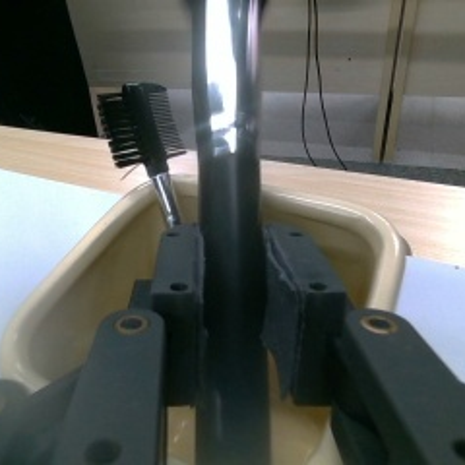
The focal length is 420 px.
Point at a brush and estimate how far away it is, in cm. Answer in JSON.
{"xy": [134, 109], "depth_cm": 12.9}
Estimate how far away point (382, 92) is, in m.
1.27
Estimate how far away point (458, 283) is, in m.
0.22
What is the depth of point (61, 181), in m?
0.39
